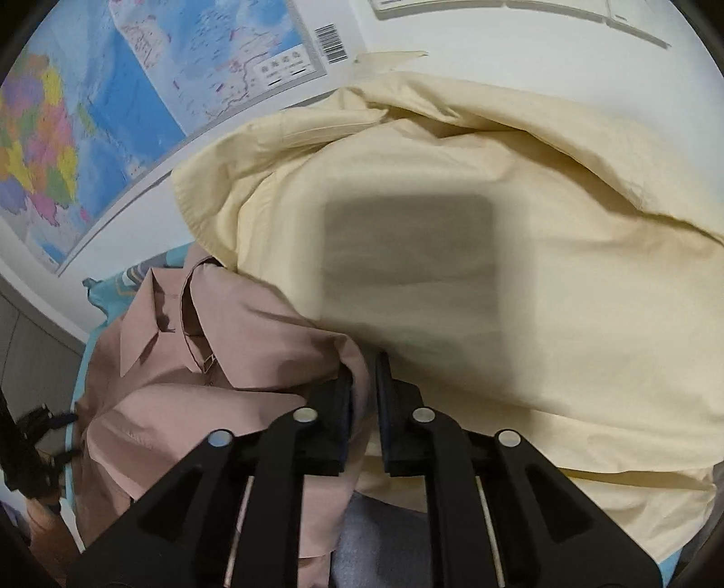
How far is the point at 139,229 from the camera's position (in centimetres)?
26.8

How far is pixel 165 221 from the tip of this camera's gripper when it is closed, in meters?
0.291

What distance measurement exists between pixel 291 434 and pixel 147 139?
277 mm

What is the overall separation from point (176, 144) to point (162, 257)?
174 millimetres

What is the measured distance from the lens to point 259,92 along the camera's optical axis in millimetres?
148

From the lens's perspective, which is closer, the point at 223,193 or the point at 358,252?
the point at 358,252

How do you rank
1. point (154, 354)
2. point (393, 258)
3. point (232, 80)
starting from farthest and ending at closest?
point (154, 354), point (232, 80), point (393, 258)

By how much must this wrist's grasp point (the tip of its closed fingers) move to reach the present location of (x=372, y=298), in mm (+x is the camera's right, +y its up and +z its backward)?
(2, 35, 16)

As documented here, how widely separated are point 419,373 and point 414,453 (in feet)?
0.152

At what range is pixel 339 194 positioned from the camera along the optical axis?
0.373 feet

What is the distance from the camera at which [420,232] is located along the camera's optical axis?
105mm

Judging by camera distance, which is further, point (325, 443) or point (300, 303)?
point (300, 303)

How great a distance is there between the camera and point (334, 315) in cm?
11.8

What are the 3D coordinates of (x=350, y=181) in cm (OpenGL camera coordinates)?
(-0.6, 4.8, -11.2)

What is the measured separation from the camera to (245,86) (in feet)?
0.471

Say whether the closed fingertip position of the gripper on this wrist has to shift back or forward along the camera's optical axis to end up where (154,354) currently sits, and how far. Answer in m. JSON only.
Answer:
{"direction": "forward", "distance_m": 0.103}

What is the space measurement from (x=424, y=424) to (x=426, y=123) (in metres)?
0.130

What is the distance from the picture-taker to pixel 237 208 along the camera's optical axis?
0.147 metres

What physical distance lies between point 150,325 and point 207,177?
21.7cm

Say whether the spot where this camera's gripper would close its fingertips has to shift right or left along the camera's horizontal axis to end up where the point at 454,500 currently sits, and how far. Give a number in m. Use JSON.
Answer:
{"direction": "right", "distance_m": 0.018}

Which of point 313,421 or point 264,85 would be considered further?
point 264,85

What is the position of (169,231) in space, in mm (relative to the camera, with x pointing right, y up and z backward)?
(-234, 76, -270)

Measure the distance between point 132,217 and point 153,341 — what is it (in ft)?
0.524

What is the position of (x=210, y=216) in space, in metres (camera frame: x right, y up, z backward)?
(-0.090, 0.045, -0.141)

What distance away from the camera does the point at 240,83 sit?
0.463 ft

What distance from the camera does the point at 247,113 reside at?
16.2cm

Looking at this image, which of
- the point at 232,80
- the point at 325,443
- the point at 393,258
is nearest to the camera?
the point at 325,443
